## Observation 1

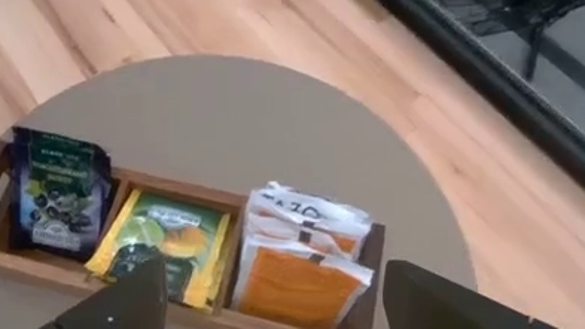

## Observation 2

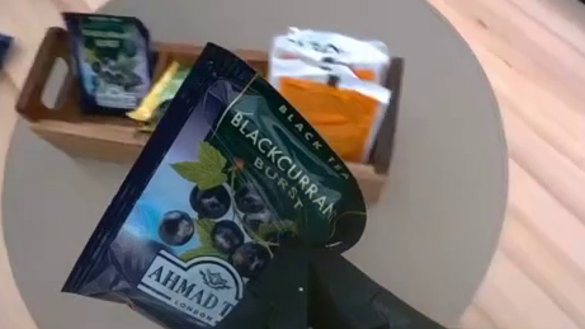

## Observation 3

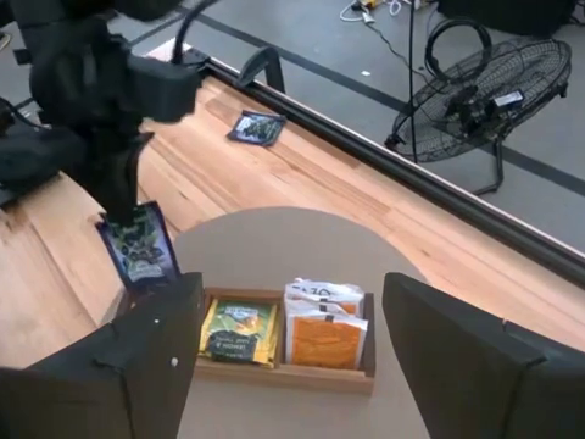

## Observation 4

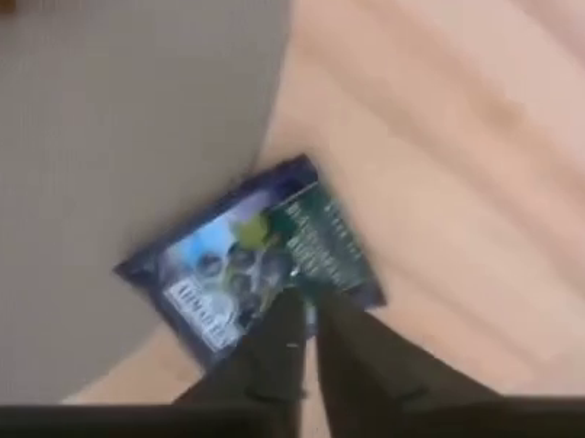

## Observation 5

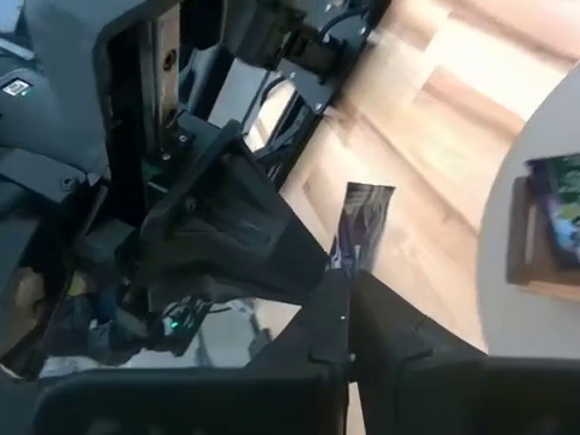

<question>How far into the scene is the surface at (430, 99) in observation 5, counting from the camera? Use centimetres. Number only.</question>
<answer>39.4</answer>
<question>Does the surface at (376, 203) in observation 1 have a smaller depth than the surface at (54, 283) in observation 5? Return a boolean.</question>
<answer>False</answer>
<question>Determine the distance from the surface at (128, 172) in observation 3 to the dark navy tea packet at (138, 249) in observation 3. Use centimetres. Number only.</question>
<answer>6.8</answer>
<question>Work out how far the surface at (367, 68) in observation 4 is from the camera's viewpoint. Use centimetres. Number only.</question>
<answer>14.4</answer>
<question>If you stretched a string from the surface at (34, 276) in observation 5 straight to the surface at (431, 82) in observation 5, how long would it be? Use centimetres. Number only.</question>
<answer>38.6</answer>
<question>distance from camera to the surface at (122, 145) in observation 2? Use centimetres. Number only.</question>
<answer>26.5</answer>
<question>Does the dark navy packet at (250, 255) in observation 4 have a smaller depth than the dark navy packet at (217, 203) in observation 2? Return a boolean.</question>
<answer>False</answer>
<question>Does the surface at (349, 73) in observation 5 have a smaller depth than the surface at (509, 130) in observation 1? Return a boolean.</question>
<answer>False</answer>
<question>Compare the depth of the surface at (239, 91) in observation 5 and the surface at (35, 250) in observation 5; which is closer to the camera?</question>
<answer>surface at (35, 250) in observation 5</answer>
